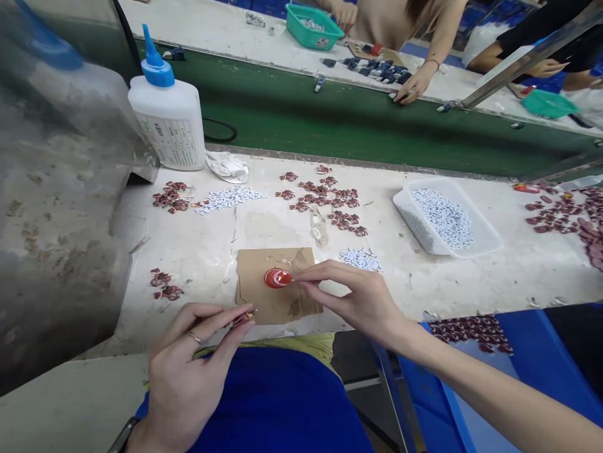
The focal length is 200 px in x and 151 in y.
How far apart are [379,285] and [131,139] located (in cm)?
35.5

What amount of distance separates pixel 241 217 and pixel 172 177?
149 millimetres

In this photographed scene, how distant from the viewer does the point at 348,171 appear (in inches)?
18.05

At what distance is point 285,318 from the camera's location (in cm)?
28.0

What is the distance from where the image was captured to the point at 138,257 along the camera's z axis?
23.7 cm

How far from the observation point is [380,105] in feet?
2.16

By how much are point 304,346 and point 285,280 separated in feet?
0.88

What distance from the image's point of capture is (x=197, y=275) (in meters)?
0.26

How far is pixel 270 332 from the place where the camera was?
0.877ft

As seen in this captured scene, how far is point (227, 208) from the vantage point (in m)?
0.32

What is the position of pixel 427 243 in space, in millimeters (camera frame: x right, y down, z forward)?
(240, 45, 437)

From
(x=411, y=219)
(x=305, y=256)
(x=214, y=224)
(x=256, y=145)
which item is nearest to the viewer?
(x=214, y=224)

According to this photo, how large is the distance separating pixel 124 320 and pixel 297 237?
0.28m

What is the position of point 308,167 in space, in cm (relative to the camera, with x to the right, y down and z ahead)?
(1.0, -16.2, 42.1)

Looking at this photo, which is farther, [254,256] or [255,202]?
[255,202]

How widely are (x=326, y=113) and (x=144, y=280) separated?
0.65m

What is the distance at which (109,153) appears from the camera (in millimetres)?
159

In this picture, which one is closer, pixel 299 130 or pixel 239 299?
pixel 239 299

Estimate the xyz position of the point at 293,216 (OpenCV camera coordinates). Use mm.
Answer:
(-18, -23, 361)

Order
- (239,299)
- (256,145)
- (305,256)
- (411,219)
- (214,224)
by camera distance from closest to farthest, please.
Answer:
1. (239,299)
2. (214,224)
3. (305,256)
4. (256,145)
5. (411,219)

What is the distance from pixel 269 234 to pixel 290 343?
1.041ft

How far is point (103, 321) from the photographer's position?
17.3 cm

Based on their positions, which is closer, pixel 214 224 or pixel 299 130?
pixel 214 224
